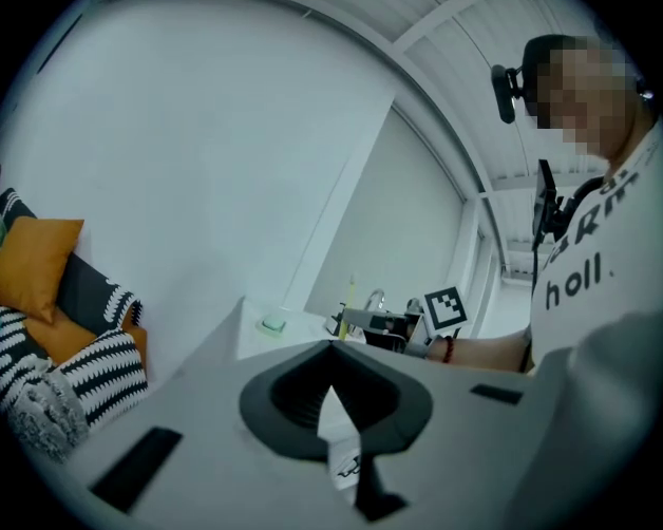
Question: Please determine how far apart the spot at pixel (462,277) and the spot at pixel (396,146) are. Give it in centimeters. Just the number.
Answer: 149.4

Question: Please determine how far apart the spot at pixel (444,146) and the spot at pixel (376,246) are. Give it in centimeters. Just the number.
Answer: 135.4

Question: Please determine how far apart the spot at pixel (314,297) and the spot at pixel (300,329) are. Give it in centimeters. Just the number.
Answer: 30.4

Question: Find the distance between the spot at pixel (376,246) and the camera. Give it in centimeters. Just the number.
Answer: 102.8

Question: Estimate the camera's range to the spot at pixel (314,297). Give it in centimeters. Just the number.
Answer: 86.9

